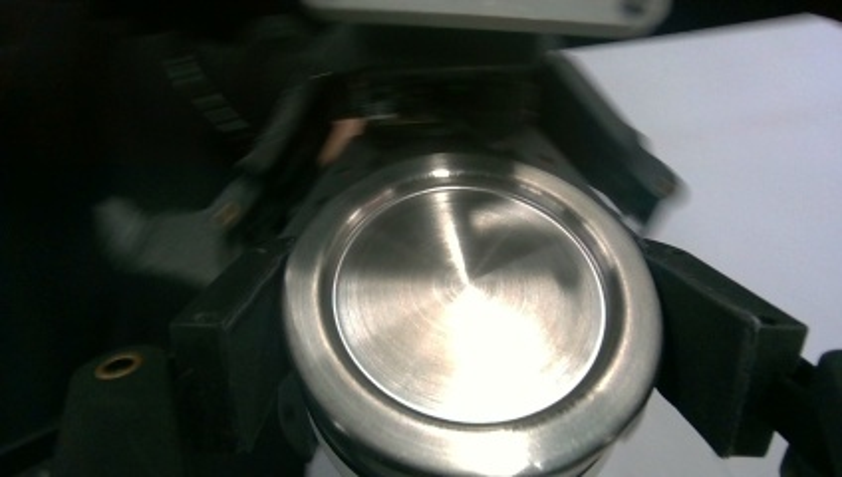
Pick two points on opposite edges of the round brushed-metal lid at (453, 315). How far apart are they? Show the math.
Real size ≈ 6.5 cm
Edge pixels: (284, 315), (658, 315)
Size in pixels = 658 - 284 = 374 px
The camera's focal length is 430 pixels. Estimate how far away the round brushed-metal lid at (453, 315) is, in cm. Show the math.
Distance = focal length * real size / size in pixels = 430 * 6.5 / 374 = 7.5 cm
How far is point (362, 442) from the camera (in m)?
0.06
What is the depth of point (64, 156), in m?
0.28
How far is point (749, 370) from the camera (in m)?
0.07
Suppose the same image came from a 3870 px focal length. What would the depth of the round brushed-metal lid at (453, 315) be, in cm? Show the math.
Distance = focal length * real size / size in pixels = 3870 * 6.5 / 374 = 67.3 cm
